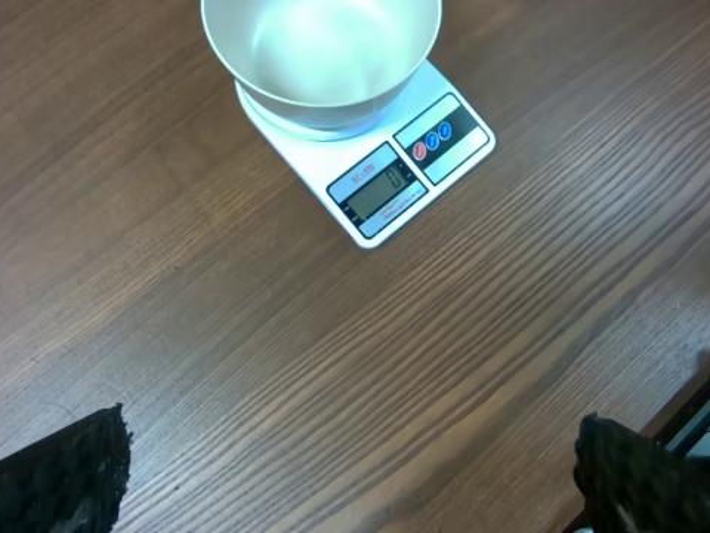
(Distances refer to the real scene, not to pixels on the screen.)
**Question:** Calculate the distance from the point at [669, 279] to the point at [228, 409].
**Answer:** Approximately 38.3cm.

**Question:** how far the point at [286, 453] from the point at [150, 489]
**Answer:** Somewhere around 10.4cm.

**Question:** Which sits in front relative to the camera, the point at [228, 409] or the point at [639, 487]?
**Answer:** That would be the point at [639, 487].

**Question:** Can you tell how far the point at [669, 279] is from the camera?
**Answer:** It's 40.5cm away.

